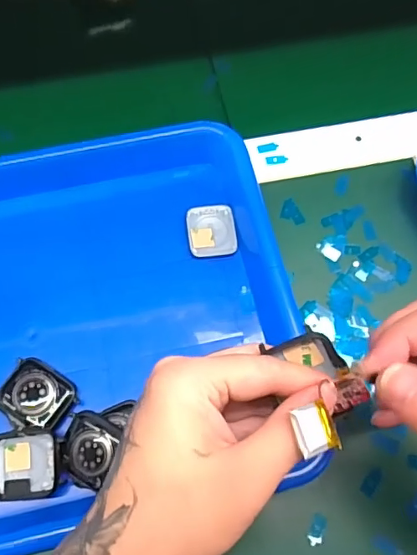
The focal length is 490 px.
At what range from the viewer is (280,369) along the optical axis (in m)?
0.214

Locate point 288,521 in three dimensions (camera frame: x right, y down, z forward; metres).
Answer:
(0.047, 0.142, 0.283)

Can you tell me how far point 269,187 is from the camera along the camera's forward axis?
0.373 metres

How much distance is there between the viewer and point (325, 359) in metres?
0.235

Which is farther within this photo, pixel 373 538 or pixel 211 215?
pixel 211 215

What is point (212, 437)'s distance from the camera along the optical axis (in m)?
0.196

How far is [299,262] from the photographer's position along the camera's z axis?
13.68 inches

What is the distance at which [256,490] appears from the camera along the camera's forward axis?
0.624 feet

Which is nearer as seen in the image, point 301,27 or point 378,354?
point 378,354

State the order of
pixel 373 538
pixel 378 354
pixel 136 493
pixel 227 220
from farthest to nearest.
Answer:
pixel 227 220 → pixel 373 538 → pixel 378 354 → pixel 136 493

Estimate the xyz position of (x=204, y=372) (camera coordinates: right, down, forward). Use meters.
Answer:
(-0.002, 0.039, 0.202)

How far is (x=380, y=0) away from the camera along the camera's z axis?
1.170m

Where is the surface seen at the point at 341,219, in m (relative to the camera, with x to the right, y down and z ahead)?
(0.096, -0.042, 0.360)

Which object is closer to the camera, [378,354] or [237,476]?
[237,476]

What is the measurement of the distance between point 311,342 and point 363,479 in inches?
4.47

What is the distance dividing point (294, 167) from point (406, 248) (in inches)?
3.98

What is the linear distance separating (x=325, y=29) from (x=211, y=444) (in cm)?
130.1

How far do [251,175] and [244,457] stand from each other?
0.675ft

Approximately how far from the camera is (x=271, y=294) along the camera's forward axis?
312mm

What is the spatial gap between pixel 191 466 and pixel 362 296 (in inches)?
7.71

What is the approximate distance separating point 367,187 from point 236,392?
227mm

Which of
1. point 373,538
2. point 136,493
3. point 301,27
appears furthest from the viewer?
point 301,27

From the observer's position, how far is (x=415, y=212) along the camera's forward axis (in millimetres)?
364
